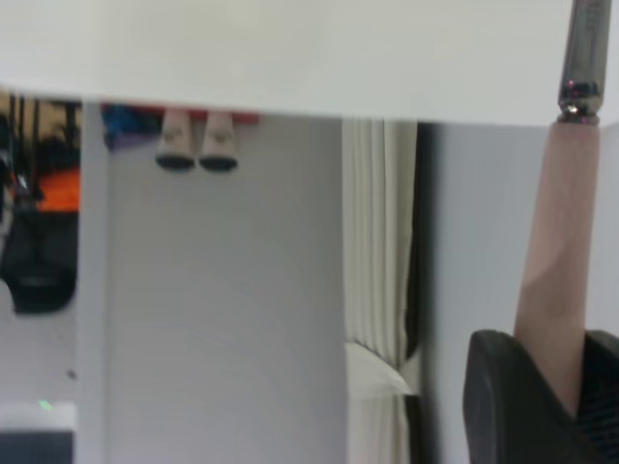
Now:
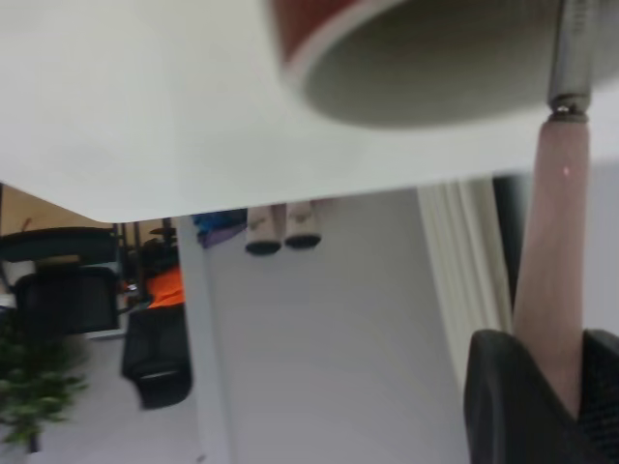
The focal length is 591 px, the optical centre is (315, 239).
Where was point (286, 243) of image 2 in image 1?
[200, 161]
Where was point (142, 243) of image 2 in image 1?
[41, 137]
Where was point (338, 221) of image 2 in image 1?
[257, 150]
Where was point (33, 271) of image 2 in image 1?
out of view
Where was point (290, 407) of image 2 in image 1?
[178, 328]
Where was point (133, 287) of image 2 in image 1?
[23, 182]
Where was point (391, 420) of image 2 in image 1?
[276, 353]
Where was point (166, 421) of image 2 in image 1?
[41, 327]
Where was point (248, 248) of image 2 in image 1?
[158, 160]
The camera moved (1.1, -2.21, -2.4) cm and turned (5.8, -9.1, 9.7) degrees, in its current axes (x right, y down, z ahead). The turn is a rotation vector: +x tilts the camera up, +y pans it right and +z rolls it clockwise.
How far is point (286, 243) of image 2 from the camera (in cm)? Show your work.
Same point in image 1: (200, 161)
Lens distortion: small
With the camera's turn undone = (200, 161) rotated by (-5.8, 9.1, -9.7) degrees = (289, 234)
Parallax in y = 234 - 243 = -9 px, too small to triangulate
Depth by eye ≈ 162.1 cm
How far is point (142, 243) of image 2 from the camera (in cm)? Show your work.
Same point in image 1: (41, 137)
Lens distortion: small
With the camera's turn undone = (41, 137) rotated by (-5.8, 9.1, -9.7) degrees = (142, 238)
Parallax in y = 238 - 243 = -5 px, too small to triangulate
Depth by eye ≈ 284.5 cm
